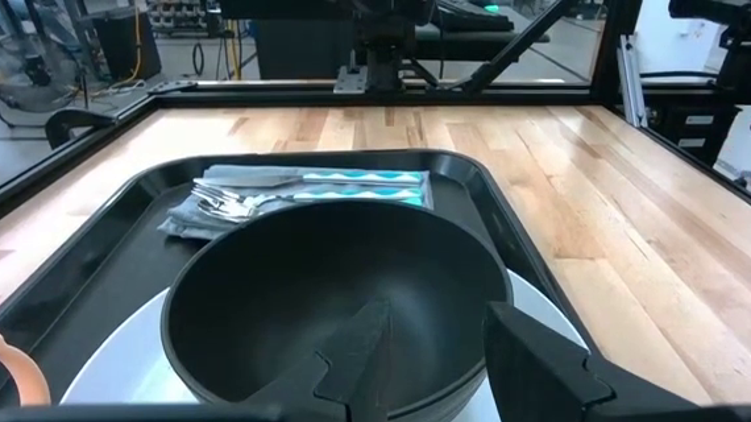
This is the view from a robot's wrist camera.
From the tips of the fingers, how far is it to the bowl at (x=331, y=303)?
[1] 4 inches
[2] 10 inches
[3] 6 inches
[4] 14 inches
3

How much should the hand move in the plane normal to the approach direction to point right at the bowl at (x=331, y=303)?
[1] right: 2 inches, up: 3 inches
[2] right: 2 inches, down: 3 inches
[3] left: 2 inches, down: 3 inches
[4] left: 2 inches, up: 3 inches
3

